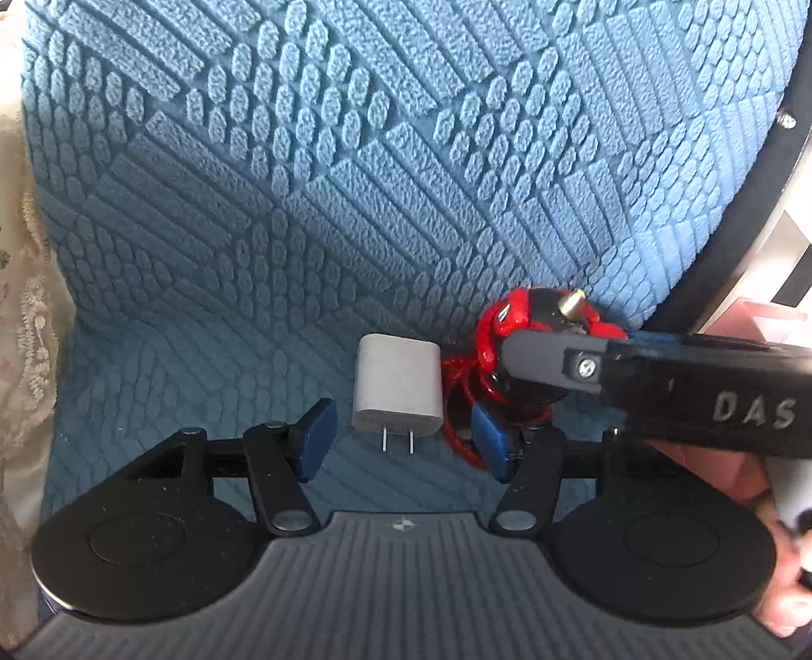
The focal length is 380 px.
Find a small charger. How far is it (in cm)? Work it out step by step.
Location: (399, 381)
Endpoints: (396, 435), (404, 338)
Size in the image = √((404 − 396)² + (435 − 338)²) = 97 px
True size ≈ 5.0 cm
Distance = focal length × true size ÷ size in the image = 380 × 5.0 ÷ 97 = 19.6 cm
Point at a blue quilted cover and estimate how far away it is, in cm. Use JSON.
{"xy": [266, 184], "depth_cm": 13.5}
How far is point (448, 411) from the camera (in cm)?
19.8
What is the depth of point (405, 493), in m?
0.171
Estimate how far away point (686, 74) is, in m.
0.105
